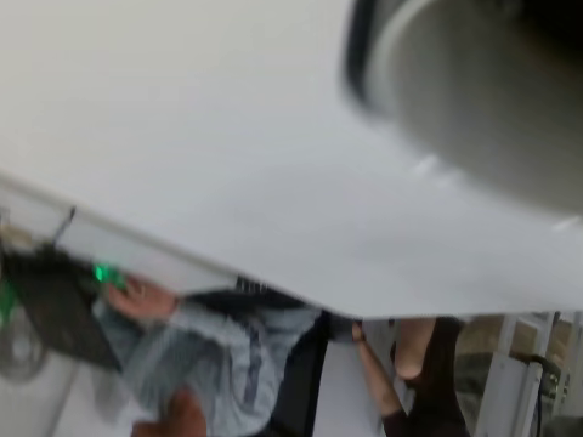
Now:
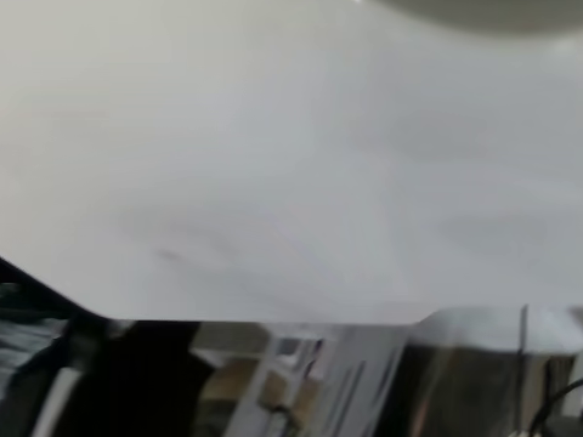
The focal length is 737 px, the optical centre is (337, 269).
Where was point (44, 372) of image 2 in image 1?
[313, 347]
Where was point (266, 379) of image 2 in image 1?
[515, 331]
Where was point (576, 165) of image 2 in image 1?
out of view
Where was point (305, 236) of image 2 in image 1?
[515, 248]
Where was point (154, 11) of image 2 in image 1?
[341, 115]
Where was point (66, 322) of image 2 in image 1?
hidden
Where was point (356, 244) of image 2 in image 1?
[567, 250]
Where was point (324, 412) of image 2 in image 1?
[581, 360]
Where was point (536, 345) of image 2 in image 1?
out of view
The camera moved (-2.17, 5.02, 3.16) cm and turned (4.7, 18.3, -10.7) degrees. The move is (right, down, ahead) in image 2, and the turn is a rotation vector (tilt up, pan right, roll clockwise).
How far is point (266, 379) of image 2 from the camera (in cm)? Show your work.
Match in image 1: (515, 331)
Lens distortion: small
With the camera's turn undone = (515, 331) rotated by (-4.7, -18.3, 10.7) degrees = (258, 400)
Shift in y = 400 - 379 = 21 px
Pixels from centre = 400 - 269 = 131 px
Depth = (focal length * move down - pixels from centre * move ahead) / shift = (737 * 5.02 - 131 * 3.16) / 21 = (3699.74 - 413.96) / 21 = 3285.78 / 21 = 156.5 cm
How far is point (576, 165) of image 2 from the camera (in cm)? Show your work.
Match in image 1: out of view, so can't triangulate
Depth by eye ~ 28.8 cm
